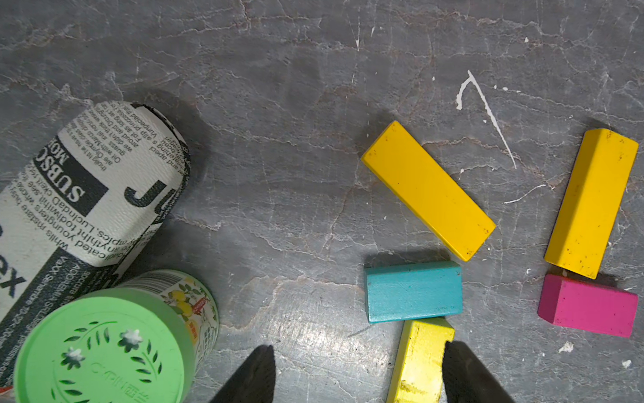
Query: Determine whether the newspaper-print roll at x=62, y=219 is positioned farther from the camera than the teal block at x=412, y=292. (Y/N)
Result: N
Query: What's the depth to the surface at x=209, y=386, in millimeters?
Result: 196mm
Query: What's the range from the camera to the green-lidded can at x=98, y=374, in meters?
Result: 0.144m
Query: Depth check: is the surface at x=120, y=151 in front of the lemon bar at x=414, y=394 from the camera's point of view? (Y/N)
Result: Y
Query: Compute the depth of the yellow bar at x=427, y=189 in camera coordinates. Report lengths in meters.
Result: 0.176m
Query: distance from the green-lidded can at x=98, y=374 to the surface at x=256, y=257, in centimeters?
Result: 8.4cm
